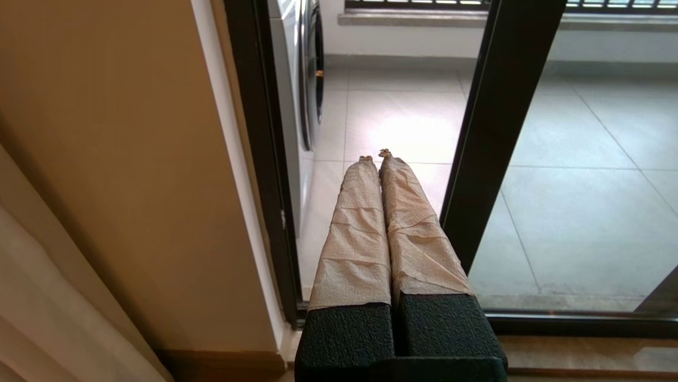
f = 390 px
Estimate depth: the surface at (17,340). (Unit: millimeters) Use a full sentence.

In this image, the depth of the surface at (17,340) is roughly 517 mm.

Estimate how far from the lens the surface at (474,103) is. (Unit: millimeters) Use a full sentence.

In this image, the depth of the surface at (474,103) is roughly 583 mm.

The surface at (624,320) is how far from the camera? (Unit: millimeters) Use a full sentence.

Measured from the camera, the surface at (624,320) is 997 mm away.

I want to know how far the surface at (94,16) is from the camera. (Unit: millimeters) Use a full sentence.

The photo places the surface at (94,16) at a depth of 399 mm.

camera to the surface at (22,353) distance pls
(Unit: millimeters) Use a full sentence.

The distance between the lens and the surface at (22,353) is 528 mm.

